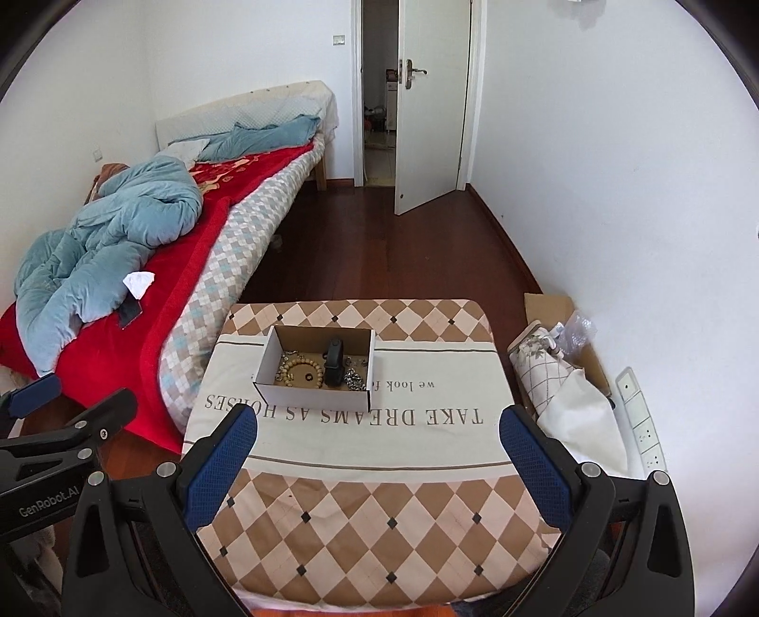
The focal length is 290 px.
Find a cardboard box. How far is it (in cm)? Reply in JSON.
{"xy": [309, 341], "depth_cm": 52.1}
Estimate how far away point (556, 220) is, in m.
1.068
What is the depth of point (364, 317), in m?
0.609
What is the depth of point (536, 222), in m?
1.249
